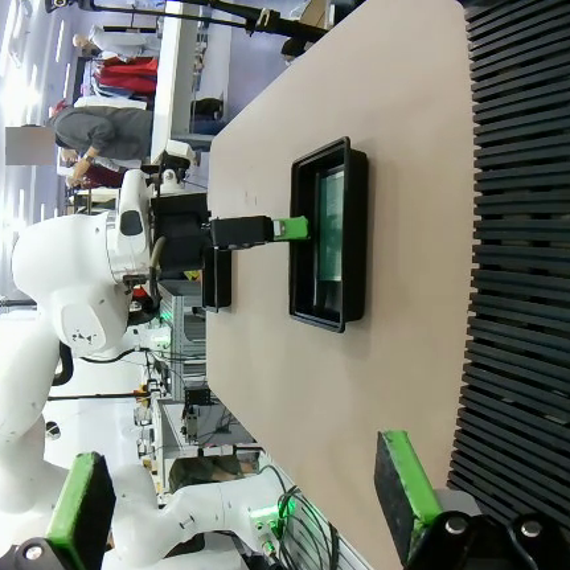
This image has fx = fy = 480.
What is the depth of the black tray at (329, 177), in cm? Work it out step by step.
True span ≈ 19.2 cm
Opposite edges: (328, 144), (328, 328)
Span in the image = 328 − 144 = 184 px
Depth = focal length × true span / span in the image = 480 × 19.2 / 184 = 50.1 cm
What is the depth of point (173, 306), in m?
2.687
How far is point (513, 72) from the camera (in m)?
0.239
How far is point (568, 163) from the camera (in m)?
0.214
